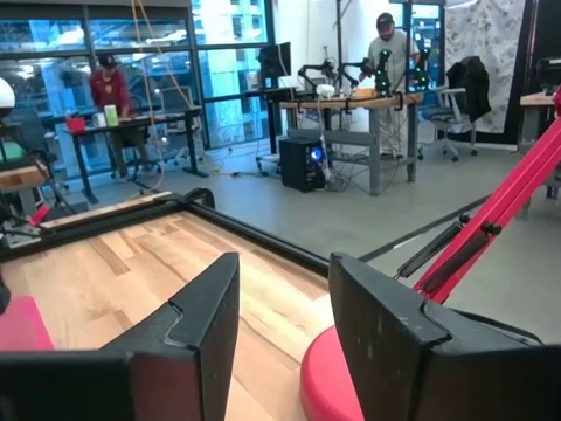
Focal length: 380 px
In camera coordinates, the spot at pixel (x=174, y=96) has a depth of 14.4 feet.
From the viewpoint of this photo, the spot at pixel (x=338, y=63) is 11.1 feet away.
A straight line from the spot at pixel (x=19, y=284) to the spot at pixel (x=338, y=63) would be 10.8 feet long.
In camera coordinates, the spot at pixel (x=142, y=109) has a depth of 14.2 feet.
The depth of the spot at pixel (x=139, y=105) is 14.1 feet.
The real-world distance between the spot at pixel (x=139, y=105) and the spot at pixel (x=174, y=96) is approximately 1.4 feet.
